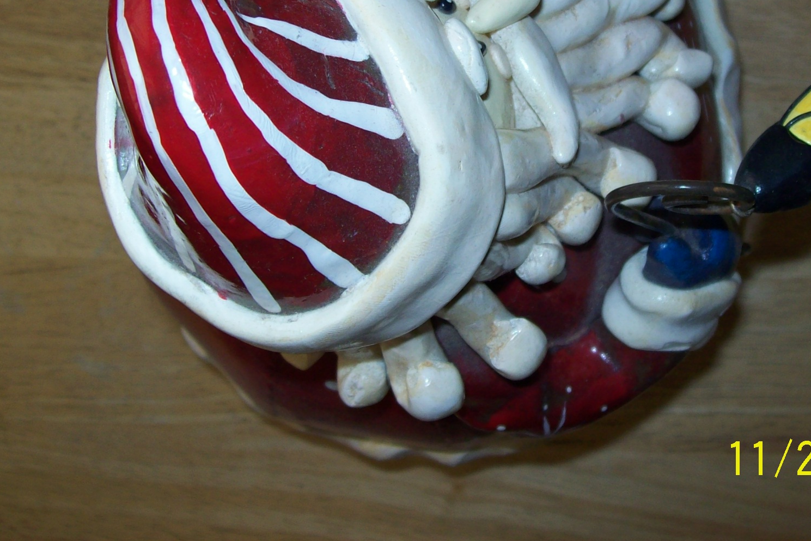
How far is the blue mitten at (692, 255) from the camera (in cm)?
39.0
